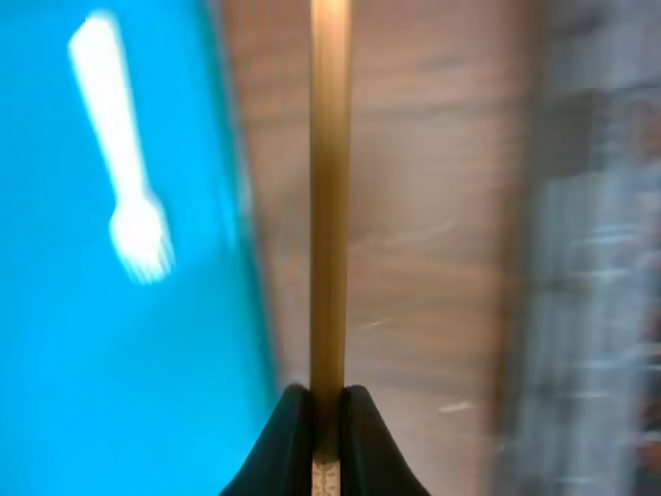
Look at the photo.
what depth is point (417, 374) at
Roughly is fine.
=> about 281 mm
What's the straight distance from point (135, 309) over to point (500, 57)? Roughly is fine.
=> about 269 mm
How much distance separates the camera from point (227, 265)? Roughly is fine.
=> about 277 mm
